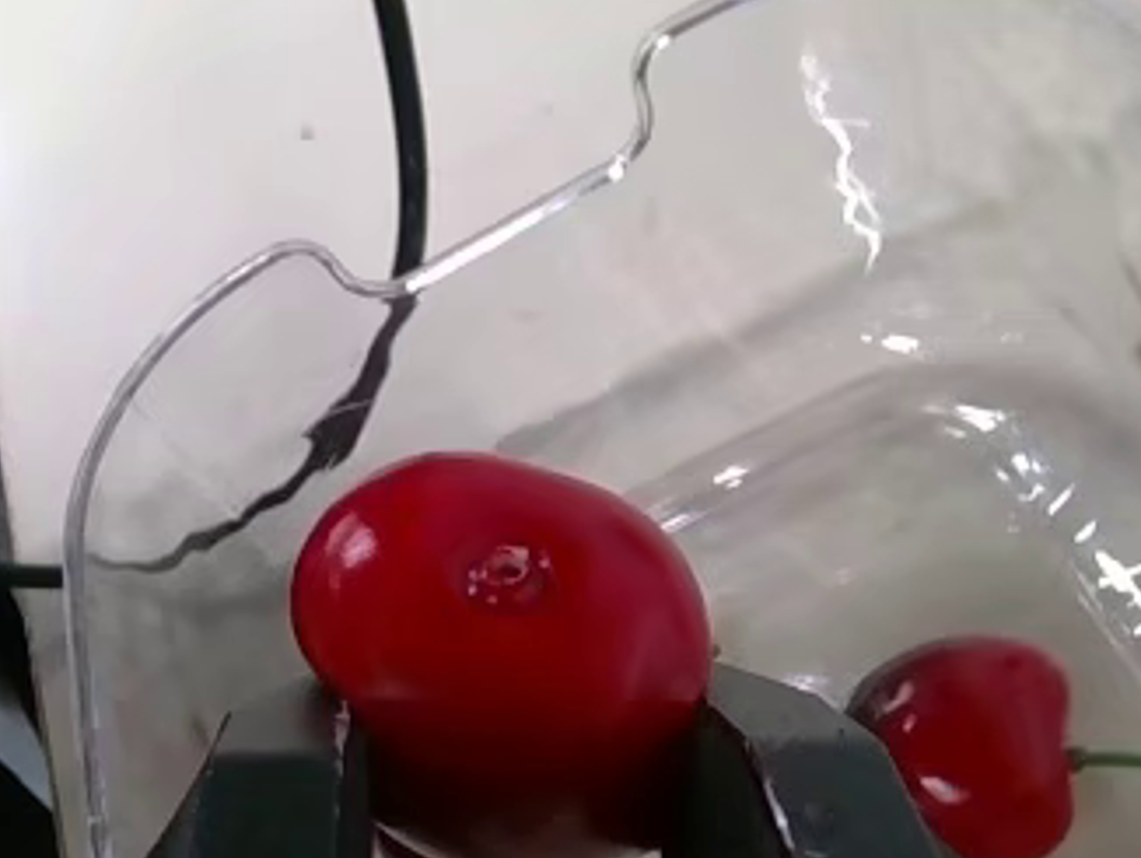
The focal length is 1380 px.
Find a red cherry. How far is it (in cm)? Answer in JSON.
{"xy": [498, 614], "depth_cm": 8.5}
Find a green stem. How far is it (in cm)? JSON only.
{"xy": [1079, 761], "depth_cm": 19.2}
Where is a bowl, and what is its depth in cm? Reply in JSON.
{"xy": [950, 306], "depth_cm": 23.4}
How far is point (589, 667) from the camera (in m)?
0.08
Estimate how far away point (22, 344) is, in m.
0.38
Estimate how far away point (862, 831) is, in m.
0.07
